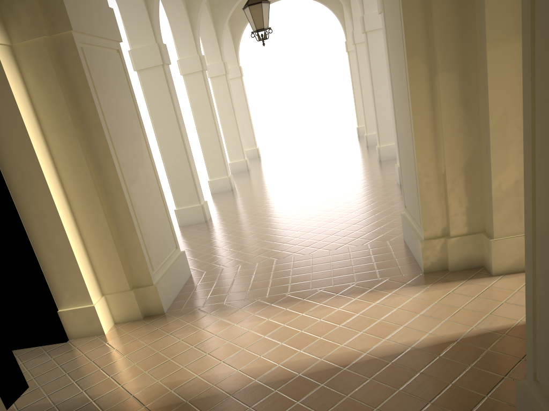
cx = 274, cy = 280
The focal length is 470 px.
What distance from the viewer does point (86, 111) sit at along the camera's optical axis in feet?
18.4

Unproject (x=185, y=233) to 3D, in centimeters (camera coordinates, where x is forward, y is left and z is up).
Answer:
(1070, 202, 107)

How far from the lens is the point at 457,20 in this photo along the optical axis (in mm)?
4854

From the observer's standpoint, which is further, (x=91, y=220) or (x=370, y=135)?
(x=370, y=135)

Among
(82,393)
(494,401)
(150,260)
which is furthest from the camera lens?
(150,260)

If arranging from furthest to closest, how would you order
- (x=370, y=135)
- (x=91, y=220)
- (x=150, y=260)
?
(x=370, y=135)
(x=150, y=260)
(x=91, y=220)

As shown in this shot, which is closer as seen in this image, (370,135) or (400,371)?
(400,371)

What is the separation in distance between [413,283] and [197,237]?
563 cm

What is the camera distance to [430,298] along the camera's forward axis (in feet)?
17.4

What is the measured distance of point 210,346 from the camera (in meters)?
5.31

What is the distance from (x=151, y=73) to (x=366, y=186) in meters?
5.51

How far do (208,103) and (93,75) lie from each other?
8855 mm

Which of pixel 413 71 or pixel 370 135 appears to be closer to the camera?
pixel 413 71

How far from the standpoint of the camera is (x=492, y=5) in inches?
178

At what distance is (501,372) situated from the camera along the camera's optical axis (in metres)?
3.83

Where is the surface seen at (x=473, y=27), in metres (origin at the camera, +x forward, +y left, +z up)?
(4.87, -2.06, 2.62)

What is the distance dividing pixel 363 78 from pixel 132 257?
1370 centimetres

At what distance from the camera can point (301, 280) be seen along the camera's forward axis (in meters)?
6.61

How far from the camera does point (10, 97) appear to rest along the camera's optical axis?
5.23 metres

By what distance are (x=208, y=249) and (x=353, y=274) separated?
359 centimetres

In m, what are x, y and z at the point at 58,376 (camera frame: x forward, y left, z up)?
(5.39, 2.48, -1.11)

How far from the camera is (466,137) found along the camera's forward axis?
5.28 m

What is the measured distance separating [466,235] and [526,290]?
10.2ft
